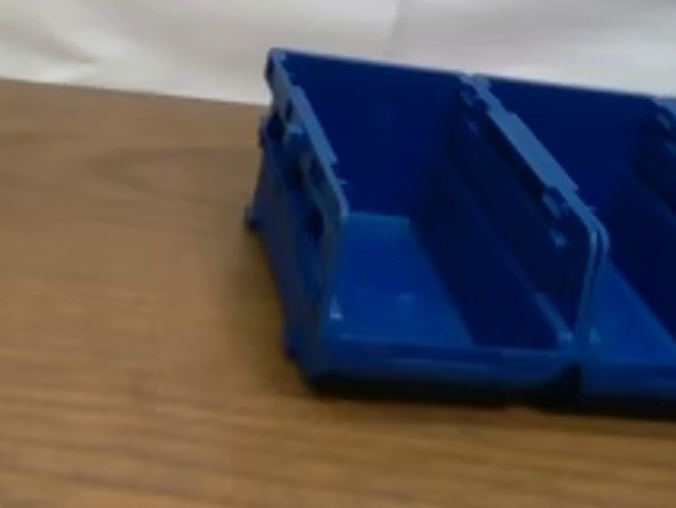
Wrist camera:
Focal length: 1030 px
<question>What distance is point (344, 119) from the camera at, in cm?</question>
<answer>49.2 centimeters</answer>
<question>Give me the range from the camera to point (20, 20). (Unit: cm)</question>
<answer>55.0 centimeters</answer>
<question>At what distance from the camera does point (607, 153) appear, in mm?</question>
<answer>532 millimeters</answer>
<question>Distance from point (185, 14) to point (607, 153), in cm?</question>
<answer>23.2 centimeters</answer>
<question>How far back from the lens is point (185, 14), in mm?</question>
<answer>571 millimeters</answer>
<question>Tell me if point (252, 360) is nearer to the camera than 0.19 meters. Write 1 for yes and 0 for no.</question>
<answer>0</answer>
